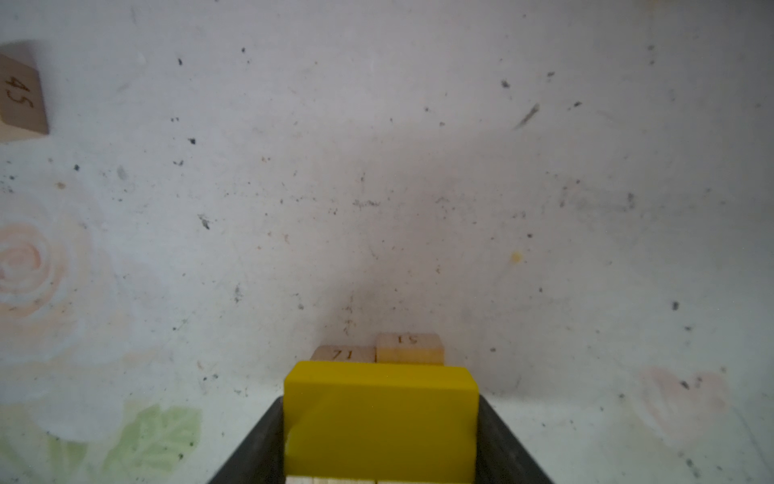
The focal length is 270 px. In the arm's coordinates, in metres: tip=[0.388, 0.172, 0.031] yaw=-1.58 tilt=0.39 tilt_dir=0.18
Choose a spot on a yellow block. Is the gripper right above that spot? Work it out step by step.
Yellow block: pixel (381, 418)
Where the gripper would land: (376, 411)
Offset right in the picture ≈ 0.002 m
Offset up in the picture ≈ 0.005 m (as if seen from straight overhead; perspective puts the point's pixel below the landing spot)
Picture right, in the arm's axes = (cos(yaw), sin(yaw)) = (cos(-1.58), sin(-1.58)) = (-0.009, -1.000)
Picture up, in the arm's axes = (-sin(yaw), cos(yaw)) = (1.000, -0.009)
Move = offset right * picture right + offset up * picture up = 0.002 * (-0.009, -1.000) + 0.005 * (1.000, -0.009) = (0.005, -0.002) m
Target = tip + move = (0.388, 0.172) + (0.005, -0.002) = (0.393, 0.170) m
Distance to move = sqrt(0.005^2 + (-0.002)^2) = 0.005 m
Lined up (within 0.02 m)? 0.005 < 0.02, so yes
